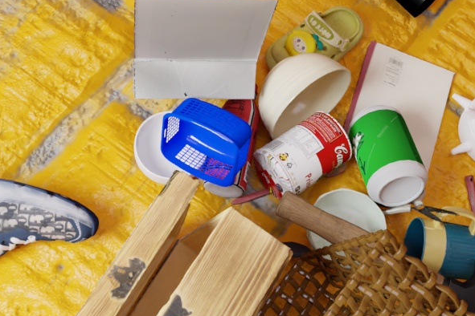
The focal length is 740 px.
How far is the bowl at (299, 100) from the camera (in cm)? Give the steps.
Opposite edges: (259, 112), (348, 70)
Actual size across the line of sight ≈ 14.6 cm
Apparent size = √((348 − 259)² + (112 − 70)²) = 98 px
Distance = focal length × actual size ÷ apparent size = 740 × 14.6 ÷ 98 = 110.2 cm
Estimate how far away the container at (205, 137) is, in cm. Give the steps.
Opposite edges: (162, 123), (248, 157)
Actual size across the line of sight ≈ 12.5 cm
Apparent size = √((248 − 162)² + (157 − 123)²) = 92 px
Distance = focal length × actual size ÷ apparent size = 740 × 12.5 ÷ 92 = 100.5 cm
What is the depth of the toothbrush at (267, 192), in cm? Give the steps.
Opposite edges: (231, 203), (346, 167)
Actual size across the line of sight ≈ 18.0 cm
Apparent size = √((346 − 231)² + (203 − 167)²) = 121 px
Distance = focal length × actual size ÷ apparent size = 740 × 18.0 ÷ 121 = 110.1 cm
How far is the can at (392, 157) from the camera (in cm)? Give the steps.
Opposite edges: (370, 107), (405, 205)
Actual size across the line of sight ≈ 15.2 cm
Apparent size = √((405 − 370)² + (205 − 107)²) = 104 px
Distance = focal length × actual size ÷ apparent size = 740 × 15.2 ÷ 104 = 108.2 cm
